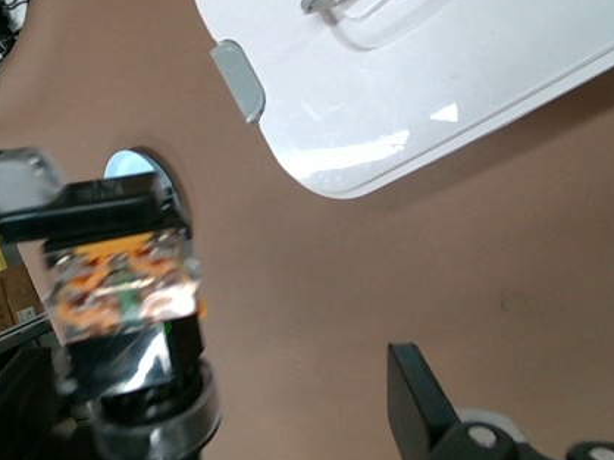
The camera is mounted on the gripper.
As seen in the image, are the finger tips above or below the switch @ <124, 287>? below
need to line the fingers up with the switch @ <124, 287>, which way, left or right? left
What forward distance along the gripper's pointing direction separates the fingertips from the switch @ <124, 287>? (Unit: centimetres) ~3.8 centimetres
